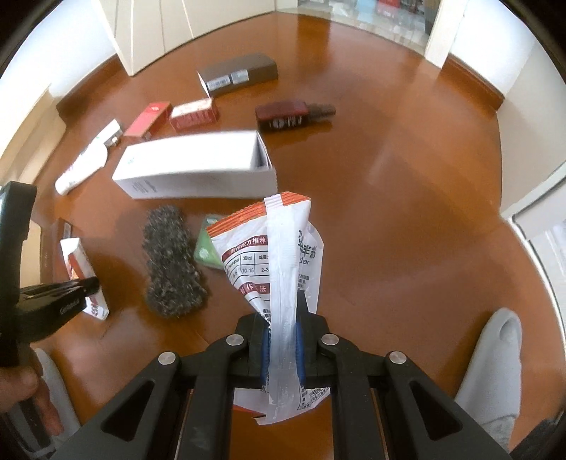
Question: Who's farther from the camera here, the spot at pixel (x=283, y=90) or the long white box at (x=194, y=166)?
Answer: The spot at pixel (x=283, y=90).

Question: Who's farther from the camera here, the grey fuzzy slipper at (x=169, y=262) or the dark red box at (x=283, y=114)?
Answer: The dark red box.

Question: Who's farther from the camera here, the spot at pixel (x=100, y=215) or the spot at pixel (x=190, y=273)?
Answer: The spot at pixel (x=100, y=215).

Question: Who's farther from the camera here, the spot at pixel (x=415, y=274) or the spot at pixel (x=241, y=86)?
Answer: The spot at pixel (x=241, y=86).

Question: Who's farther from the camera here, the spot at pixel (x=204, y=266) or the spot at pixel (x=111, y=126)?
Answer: The spot at pixel (x=111, y=126).

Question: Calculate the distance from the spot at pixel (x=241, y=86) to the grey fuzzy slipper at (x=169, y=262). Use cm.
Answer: 32.4 cm.

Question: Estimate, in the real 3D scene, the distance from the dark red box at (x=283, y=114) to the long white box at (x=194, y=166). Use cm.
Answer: 14.1 cm.

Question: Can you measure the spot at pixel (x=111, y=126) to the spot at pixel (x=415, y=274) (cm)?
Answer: 56.2 cm.

